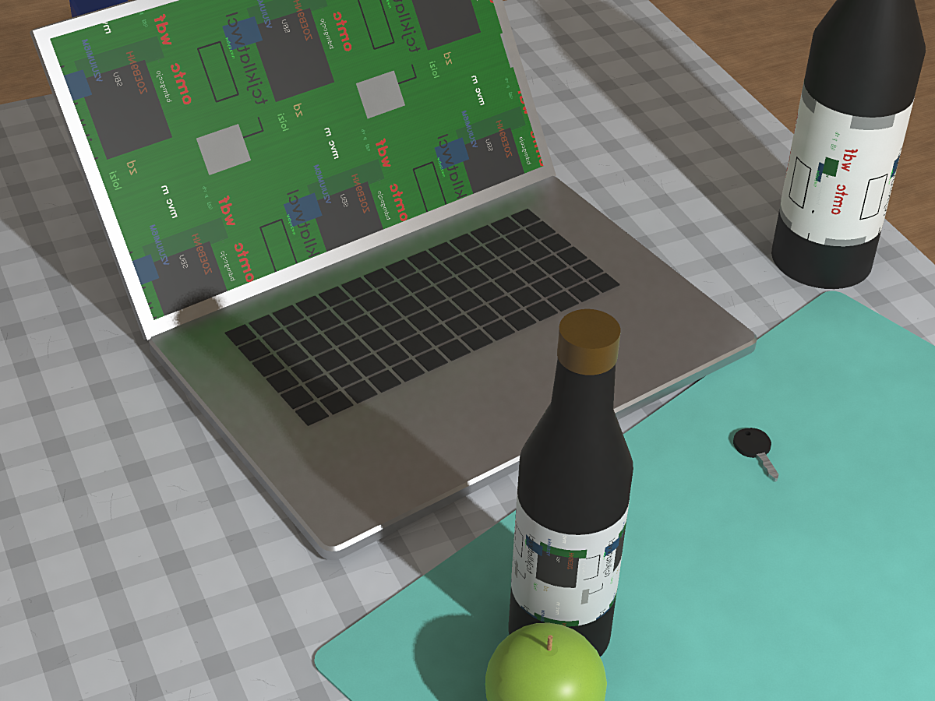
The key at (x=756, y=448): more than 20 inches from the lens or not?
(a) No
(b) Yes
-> b
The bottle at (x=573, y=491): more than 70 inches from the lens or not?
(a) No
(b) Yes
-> a
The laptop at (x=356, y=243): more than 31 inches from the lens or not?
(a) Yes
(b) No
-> a
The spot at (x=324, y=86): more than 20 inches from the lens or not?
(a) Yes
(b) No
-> a
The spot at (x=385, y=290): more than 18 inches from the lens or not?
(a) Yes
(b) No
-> a
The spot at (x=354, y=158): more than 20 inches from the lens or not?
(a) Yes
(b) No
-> a
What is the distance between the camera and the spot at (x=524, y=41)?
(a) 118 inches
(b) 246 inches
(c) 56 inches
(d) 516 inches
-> c
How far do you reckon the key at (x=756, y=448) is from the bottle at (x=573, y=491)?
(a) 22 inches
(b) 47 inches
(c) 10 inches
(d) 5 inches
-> c
